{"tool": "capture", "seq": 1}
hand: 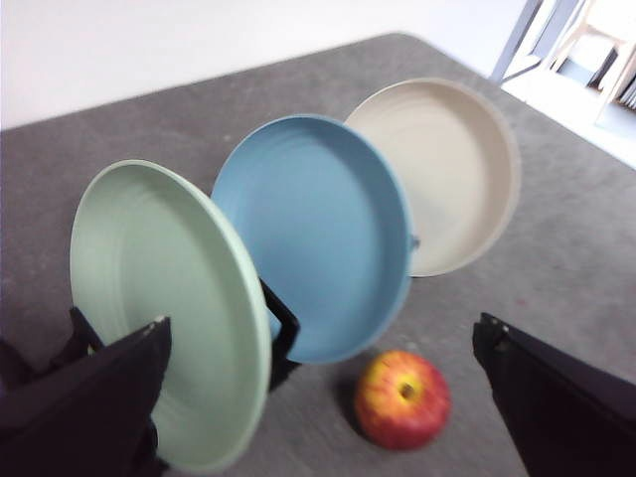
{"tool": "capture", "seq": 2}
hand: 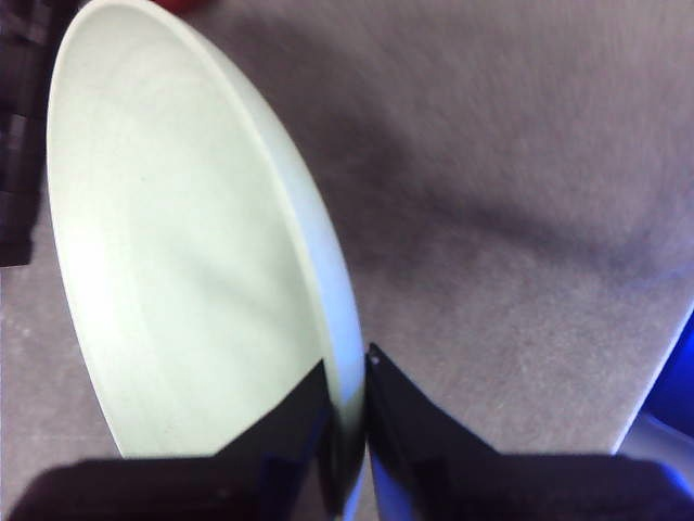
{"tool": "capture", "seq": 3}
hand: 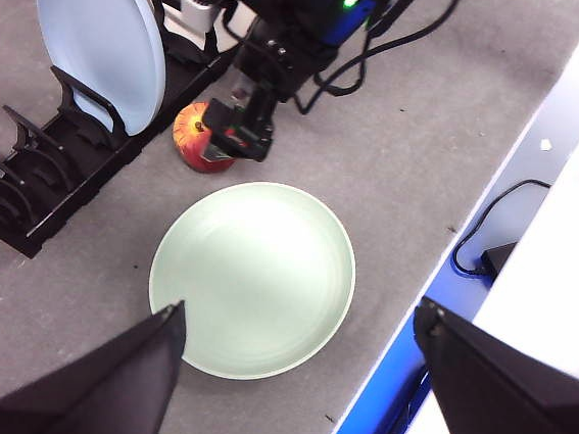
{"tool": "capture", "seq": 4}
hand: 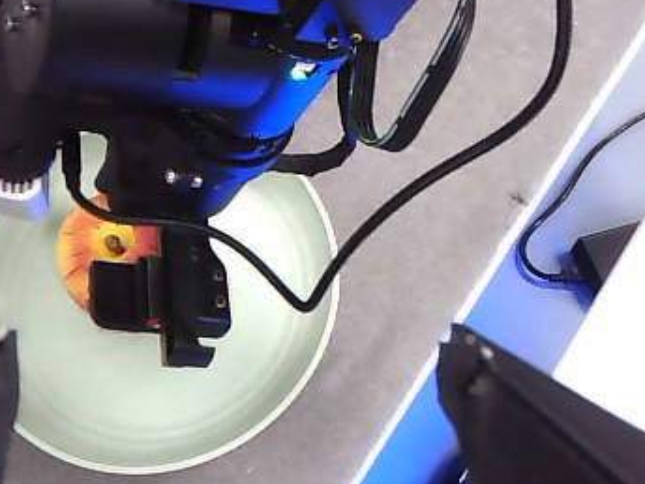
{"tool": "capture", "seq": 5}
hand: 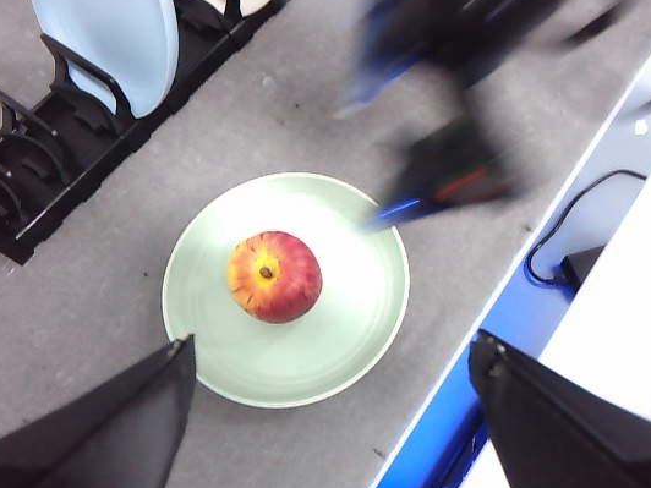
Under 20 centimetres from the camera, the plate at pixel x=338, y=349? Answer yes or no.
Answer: no
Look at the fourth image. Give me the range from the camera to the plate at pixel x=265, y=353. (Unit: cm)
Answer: 44.7 centimetres
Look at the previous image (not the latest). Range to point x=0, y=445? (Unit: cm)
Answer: 11.7 centimetres
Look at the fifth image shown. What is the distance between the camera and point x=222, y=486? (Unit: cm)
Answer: 41.3 centimetres
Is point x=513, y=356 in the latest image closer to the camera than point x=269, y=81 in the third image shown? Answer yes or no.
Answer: yes
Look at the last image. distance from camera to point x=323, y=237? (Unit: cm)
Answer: 48.0 centimetres
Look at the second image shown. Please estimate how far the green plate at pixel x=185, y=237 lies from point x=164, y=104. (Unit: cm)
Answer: 5.2 centimetres
